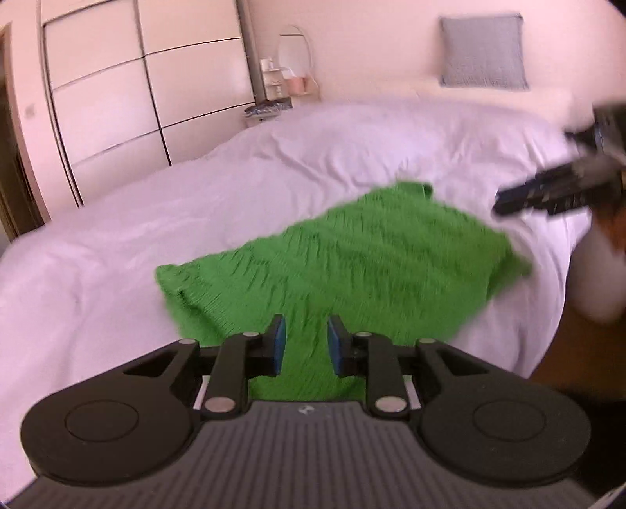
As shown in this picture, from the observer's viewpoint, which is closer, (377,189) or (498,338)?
(498,338)

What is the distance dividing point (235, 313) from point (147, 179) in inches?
43.54

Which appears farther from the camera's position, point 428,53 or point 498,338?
point 428,53

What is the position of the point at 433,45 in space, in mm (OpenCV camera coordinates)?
(630, -1036, 1095)

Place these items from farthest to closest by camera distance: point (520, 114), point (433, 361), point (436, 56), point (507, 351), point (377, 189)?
point (436, 56) > point (520, 114) > point (377, 189) > point (507, 351) > point (433, 361)

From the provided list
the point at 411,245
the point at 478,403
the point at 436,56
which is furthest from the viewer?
the point at 436,56

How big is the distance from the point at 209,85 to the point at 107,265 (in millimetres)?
2045

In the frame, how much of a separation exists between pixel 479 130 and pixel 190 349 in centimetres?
90.5

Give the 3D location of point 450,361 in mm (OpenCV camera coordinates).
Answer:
(46, 35, 81)

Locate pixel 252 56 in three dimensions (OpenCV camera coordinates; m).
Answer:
(-0.471, -1.655, 2.039)

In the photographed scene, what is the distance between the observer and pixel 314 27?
155.3 centimetres

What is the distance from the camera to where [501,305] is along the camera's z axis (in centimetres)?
24.7

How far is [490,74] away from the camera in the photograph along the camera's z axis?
869 mm

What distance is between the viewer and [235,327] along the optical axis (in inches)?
9.60

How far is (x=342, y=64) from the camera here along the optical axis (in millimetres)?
1562

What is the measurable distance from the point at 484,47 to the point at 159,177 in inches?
58.69

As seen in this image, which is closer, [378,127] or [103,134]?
[378,127]

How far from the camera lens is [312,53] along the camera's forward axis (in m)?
1.69

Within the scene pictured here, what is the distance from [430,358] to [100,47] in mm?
2501

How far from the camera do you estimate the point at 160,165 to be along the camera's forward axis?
195.8cm

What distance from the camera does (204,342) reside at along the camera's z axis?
0.24 metres

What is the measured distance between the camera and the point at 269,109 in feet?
6.34

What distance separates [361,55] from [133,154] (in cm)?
171.5
